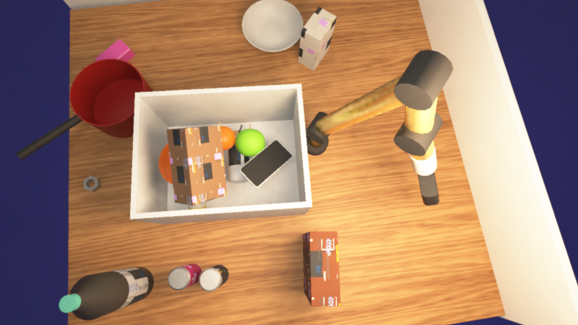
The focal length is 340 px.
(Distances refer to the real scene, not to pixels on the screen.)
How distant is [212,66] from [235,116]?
21.7 cm

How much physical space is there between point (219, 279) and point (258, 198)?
0.26 metres

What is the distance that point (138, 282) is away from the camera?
0.82 metres

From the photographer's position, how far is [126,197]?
3.164 feet

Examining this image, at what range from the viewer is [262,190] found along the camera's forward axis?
0.98m

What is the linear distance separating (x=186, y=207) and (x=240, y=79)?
1.398 ft

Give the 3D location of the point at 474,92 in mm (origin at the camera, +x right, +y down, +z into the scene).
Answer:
(505, -190, 924)

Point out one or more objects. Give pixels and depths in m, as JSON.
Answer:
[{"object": "box", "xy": [197, 164], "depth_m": 0.720}, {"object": "bottle", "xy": [107, 292], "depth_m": 0.679}, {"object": "pot", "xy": [100, 101], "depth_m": 1.025}, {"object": "can", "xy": [213, 278], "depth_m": 0.796}]

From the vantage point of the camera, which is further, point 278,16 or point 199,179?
point 278,16

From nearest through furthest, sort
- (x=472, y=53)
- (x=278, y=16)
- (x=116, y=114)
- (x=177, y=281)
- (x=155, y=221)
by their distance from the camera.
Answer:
(x=177, y=281), (x=155, y=221), (x=472, y=53), (x=116, y=114), (x=278, y=16)

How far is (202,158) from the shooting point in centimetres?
73.1

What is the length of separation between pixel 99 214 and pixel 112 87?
0.39 meters

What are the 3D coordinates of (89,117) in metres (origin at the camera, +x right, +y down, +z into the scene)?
(-0.580, -0.131, 0.975)

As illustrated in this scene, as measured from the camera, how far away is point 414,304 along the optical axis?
0.92 metres

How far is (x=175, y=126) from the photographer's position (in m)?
1.01

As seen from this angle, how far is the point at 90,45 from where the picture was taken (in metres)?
1.07

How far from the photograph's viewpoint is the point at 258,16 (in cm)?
109.8

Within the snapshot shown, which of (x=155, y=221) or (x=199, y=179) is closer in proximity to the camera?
(x=199, y=179)
